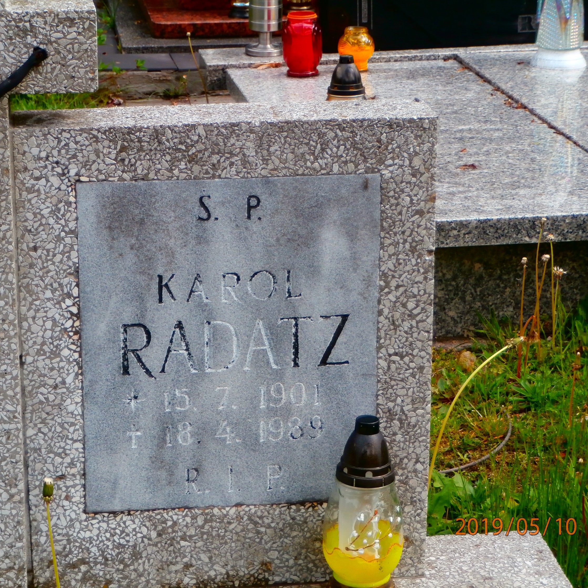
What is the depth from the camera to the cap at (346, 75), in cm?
413.0
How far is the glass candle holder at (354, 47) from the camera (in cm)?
503.0
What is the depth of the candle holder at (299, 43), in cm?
498.0
